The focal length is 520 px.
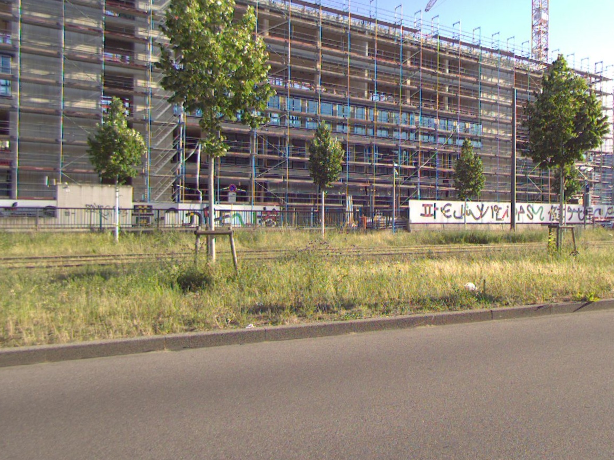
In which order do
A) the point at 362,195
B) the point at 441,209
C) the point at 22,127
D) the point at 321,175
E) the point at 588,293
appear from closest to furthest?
the point at 588,293 < the point at 321,175 < the point at 22,127 < the point at 441,209 < the point at 362,195

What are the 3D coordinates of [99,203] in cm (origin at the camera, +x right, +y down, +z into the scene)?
(-1138, -144, 3055)

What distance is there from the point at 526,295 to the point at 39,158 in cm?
4054

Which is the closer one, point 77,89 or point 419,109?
point 77,89

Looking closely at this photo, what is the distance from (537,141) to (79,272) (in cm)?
1154

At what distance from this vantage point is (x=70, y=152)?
41147 millimetres

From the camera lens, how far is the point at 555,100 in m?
13.8

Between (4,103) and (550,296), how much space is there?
4025 cm

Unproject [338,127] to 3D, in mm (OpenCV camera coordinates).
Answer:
(3155, -9667, 50179)

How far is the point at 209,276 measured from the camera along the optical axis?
906 centimetres

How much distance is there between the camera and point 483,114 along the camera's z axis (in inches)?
2253

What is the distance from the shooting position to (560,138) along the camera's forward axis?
45.9 ft

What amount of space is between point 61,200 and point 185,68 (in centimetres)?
2997

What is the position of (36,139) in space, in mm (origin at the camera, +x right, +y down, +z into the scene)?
(-19527, -6455, 40362)

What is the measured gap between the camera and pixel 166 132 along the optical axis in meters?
44.0

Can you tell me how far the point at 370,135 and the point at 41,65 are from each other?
28664mm

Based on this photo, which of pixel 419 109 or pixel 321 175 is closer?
pixel 321 175

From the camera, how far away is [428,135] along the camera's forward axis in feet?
180

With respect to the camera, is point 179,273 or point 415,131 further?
point 415,131

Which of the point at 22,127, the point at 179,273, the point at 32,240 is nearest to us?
the point at 179,273

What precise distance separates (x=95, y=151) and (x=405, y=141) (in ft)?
116

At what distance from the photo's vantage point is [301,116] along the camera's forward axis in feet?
161

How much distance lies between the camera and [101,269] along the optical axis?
11646 millimetres
